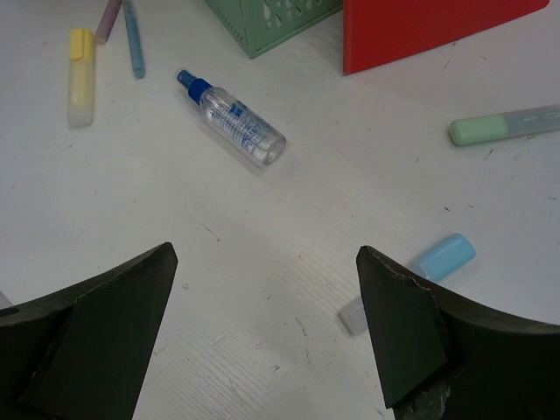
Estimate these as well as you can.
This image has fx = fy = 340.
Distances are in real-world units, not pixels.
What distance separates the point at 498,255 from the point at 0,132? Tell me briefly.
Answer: Best guess: 0.490 meters.
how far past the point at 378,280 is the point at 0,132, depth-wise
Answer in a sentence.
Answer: The point at 0,132 is farther by 0.229 meters.
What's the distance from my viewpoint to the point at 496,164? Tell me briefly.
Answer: Looks like 0.308 meters.
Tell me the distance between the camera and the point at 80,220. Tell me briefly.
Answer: About 0.314 meters.
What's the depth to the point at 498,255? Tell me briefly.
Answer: 0.283 meters.
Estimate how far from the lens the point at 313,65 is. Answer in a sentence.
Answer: That's 0.353 meters.
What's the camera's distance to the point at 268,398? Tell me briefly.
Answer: Looks like 0.260 meters.
